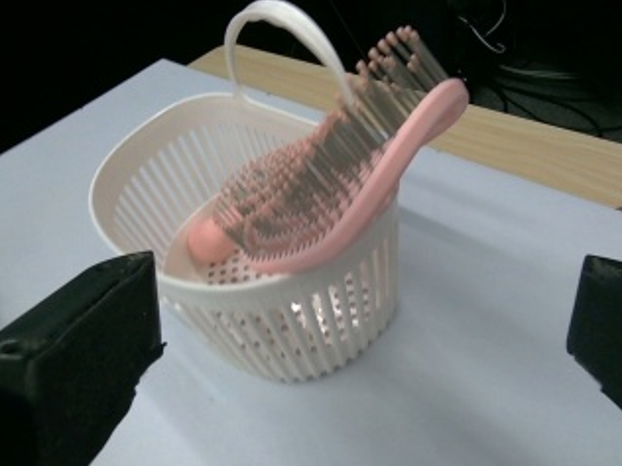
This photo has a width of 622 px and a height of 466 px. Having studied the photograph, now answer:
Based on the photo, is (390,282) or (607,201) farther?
(607,201)

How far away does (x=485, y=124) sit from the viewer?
1.241ft

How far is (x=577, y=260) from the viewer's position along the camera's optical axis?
249mm

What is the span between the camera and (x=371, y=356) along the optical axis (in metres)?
0.236

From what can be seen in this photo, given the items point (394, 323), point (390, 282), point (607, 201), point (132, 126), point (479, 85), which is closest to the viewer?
point (390, 282)

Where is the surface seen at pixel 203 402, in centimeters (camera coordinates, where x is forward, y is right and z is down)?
(23.7, -5.9, 9.4)

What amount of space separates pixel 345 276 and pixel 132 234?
0.127 meters

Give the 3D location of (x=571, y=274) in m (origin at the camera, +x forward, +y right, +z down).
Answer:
(0.244, 0.152, 0.024)

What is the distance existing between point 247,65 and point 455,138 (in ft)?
0.960

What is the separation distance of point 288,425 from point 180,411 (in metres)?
0.062

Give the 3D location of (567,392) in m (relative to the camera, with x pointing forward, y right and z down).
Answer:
(0.204, 0.125, 0.078)

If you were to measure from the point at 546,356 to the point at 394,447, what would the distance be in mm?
91

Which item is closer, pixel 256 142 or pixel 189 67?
pixel 256 142

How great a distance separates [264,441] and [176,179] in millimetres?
162

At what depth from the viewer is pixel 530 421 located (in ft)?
0.651

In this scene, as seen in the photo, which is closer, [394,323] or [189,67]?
[394,323]

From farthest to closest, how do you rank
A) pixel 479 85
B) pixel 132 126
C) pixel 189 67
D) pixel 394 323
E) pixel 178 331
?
1. pixel 479 85
2. pixel 189 67
3. pixel 132 126
4. pixel 178 331
5. pixel 394 323

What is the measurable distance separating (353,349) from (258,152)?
136 millimetres

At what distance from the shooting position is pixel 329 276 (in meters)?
0.169

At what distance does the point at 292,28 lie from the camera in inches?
6.96

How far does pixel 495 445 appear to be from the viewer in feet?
0.640

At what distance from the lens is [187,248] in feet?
0.918

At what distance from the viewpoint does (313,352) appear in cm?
21.1
